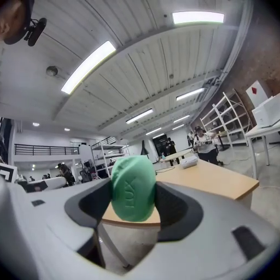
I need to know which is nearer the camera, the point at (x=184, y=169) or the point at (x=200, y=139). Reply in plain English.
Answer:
Comparing how far the point at (x=184, y=169) and the point at (x=200, y=139) are from the camera, the nearer is the point at (x=184, y=169).
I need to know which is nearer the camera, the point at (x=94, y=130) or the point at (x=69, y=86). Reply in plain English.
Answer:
Comparing how far the point at (x=94, y=130) and the point at (x=69, y=86) are from the camera, the nearer is the point at (x=69, y=86).
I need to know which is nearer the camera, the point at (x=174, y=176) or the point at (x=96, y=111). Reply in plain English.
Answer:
Comparing how far the point at (x=174, y=176) and the point at (x=96, y=111) are from the camera, the nearer is the point at (x=174, y=176).
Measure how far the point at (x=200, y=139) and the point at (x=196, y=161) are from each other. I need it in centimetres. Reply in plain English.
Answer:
The point at (x=200, y=139) and the point at (x=196, y=161) are 165.1 cm apart.
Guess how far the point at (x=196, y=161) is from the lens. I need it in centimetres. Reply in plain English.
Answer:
The camera sees the point at (x=196, y=161) at a depth of 80.4 cm.
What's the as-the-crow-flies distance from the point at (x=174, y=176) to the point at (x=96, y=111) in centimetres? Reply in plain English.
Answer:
The point at (x=96, y=111) lies at a distance from the point at (x=174, y=176) of about 293.8 cm.
